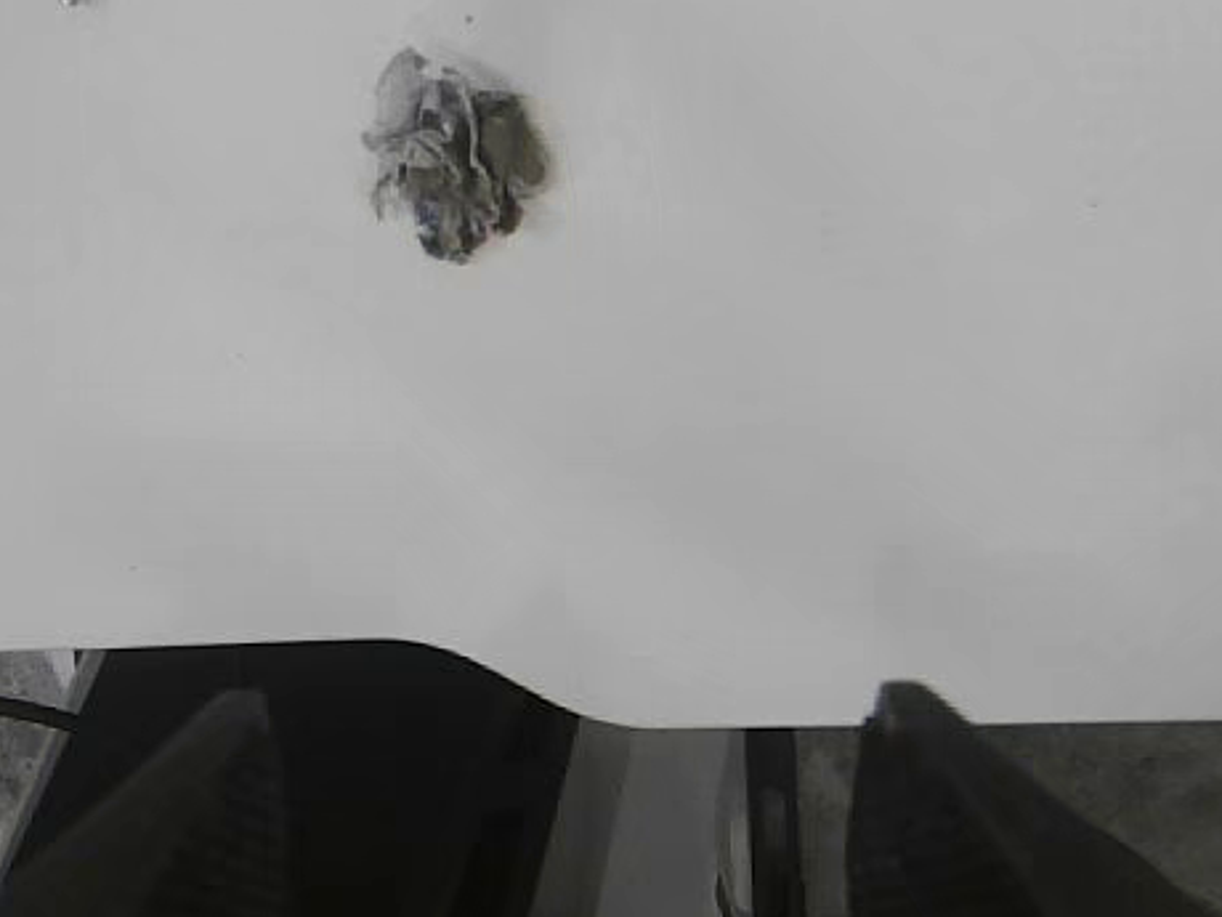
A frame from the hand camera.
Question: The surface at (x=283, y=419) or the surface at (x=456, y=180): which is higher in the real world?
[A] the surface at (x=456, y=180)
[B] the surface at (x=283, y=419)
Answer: A

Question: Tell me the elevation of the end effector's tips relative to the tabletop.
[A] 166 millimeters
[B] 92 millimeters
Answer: A

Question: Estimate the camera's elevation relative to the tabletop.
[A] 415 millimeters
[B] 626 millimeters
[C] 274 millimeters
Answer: C

